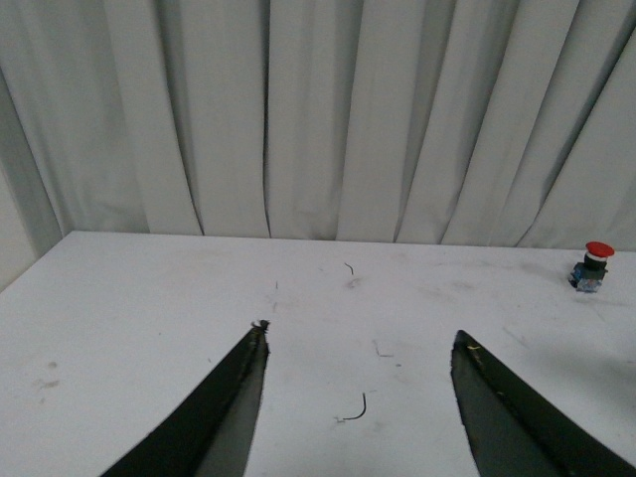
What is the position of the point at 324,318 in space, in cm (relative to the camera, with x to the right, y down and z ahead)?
(0.8, 10.3, 55.1)

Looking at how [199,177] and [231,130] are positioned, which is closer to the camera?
[231,130]

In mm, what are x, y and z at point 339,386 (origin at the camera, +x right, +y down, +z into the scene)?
(24, 162, 452)

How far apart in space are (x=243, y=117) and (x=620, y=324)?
61.9cm

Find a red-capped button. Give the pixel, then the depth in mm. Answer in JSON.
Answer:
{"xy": [593, 266], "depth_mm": 601}

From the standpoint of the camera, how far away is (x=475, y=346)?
9.1 centimetres

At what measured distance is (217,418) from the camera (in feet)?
0.22

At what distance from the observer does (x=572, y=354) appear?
510mm

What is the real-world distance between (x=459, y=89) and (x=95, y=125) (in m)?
0.54

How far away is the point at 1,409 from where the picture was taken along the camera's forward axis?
411 mm

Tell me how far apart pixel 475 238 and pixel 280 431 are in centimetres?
49.1

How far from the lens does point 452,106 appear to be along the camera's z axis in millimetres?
570

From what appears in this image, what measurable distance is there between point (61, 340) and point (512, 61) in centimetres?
69.2

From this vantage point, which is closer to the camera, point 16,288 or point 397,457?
point 397,457

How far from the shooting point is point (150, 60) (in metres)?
0.53

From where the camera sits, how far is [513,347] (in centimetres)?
51.6

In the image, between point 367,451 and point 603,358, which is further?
point 603,358

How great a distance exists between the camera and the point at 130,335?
511 millimetres
